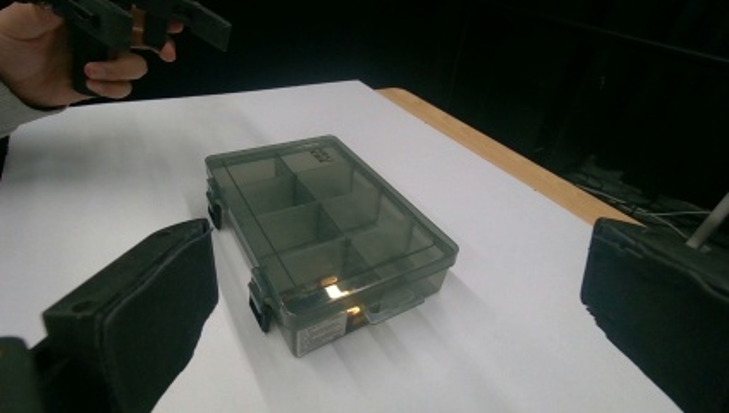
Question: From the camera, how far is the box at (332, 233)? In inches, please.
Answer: 11.5 in

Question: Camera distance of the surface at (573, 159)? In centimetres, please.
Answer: 176.1 cm

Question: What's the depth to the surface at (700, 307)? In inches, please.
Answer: 2.4 in

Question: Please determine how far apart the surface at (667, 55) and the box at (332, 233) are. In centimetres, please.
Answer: 103.6 cm

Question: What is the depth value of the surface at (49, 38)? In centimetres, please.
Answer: 28.6 cm

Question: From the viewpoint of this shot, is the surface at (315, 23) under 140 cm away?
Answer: yes

